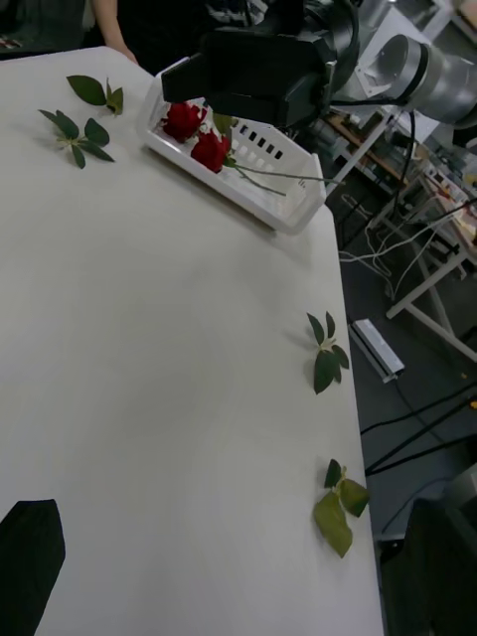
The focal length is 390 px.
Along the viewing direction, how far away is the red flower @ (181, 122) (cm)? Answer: 76.4 centimetres
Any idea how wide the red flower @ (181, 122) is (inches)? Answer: 2.6 inches
